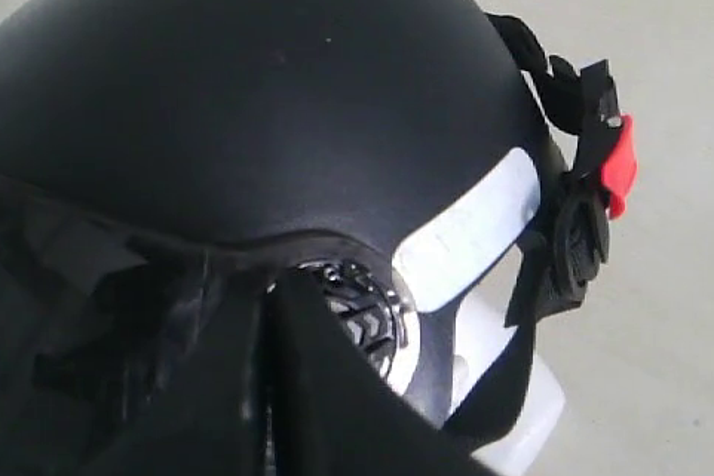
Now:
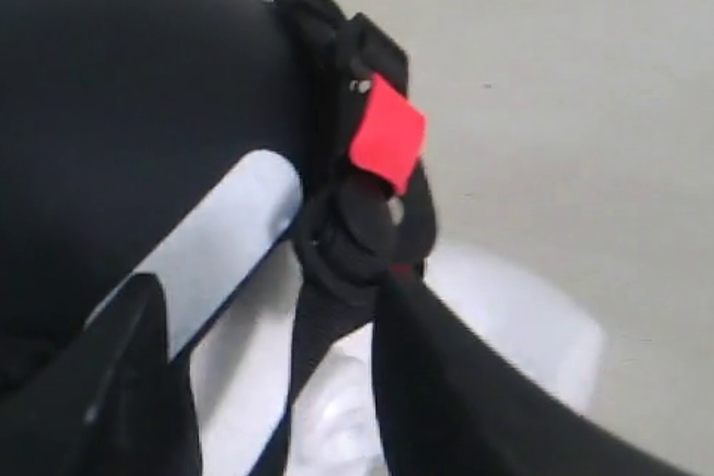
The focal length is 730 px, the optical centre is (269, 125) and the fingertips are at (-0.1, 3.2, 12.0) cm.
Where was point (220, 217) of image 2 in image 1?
[495, 193]
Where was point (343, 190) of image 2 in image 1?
[594, 202]
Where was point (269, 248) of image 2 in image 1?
[520, 232]
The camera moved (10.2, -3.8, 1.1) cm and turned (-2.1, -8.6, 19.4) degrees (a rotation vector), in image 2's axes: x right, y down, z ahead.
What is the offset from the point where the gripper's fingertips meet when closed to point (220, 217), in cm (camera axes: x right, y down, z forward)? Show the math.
Match in image 1: (495, 193)
Lens distortion: small
Without the rotation = (495, 193) rotated by (2.1, 8.6, -19.4) degrees = (626, 67)
Parallax in x = 626 - 220 = 406 px
Pixels from centre = 626 - 269 = 357 px
Depth = (focal length * move right - pixels from centre * move ahead) / parallax = (730 * 10.2 - 357 * 1.1) / 406 = (7446 - 392.7) / 406 = 7053.3 / 406 = 17.4 cm
Right of the camera = (x - centre x) * depth / focal length = (220 - 269) * 17.4 / 730 = -1.2 cm
Down from the camera = (y - centre y) * depth / focal length = (217 - 125) * 17.4 / 730 = 2.2 cm
Offset = (right, down, depth) - fingertips = (-1.2, 2.2, 17.4) - (-0.1, 3.2, 12.0) = (-1.1, -1.0, 5.4) cm
Would closing now pinch that exact spot? no
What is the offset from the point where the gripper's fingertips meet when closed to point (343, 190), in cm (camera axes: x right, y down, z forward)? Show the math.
Match in image 1: (594, 202)
Lens distortion: small
Without the rotation = (594, 202) rotated by (2.1, 8.6, -19.4) degrees = (737, 40)
Parallax in x = 737 - 343 = 394 px
Pixels from centre = 737 - 269 = 468 px
Depth = (focal length * move right - pixels from centre * move ahead) / parallax = (730 * 10.2 - 468 * 1.1) / 394 = (7446 - 514.8) / 394 = 6931.2 / 394 = 17.6 cm
Right of the camera = (x - centre x) * depth / focal length = (343 - 269) * 17.6 / 730 = 1.8 cm
Down from the camera = (y - centre y) * depth / focal length = (190 - 125) * 17.6 / 730 = 1.6 cm
Offset = (right, down, depth) - fingertips = (1.8, 1.6, 17.6) - (-0.1, 3.2, 12.0) = (1.9, -1.6, 5.6) cm
Would closing now pinch that exact spot? no
